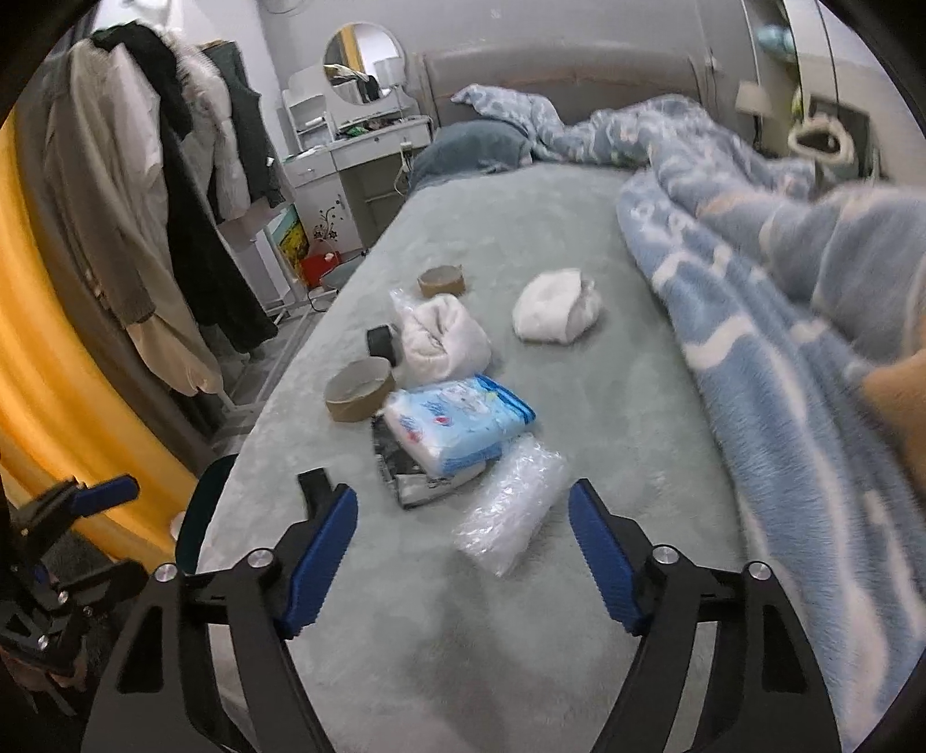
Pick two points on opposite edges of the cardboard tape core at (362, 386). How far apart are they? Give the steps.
True size ≈ 5.9 cm
Opposite edges: (330, 416), (389, 362)
Size in pixels = sqrt((389 - 330)^2 + (416 - 362)^2) = 80 px
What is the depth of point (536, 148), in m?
0.930
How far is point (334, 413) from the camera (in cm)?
24.4
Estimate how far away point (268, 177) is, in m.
0.905
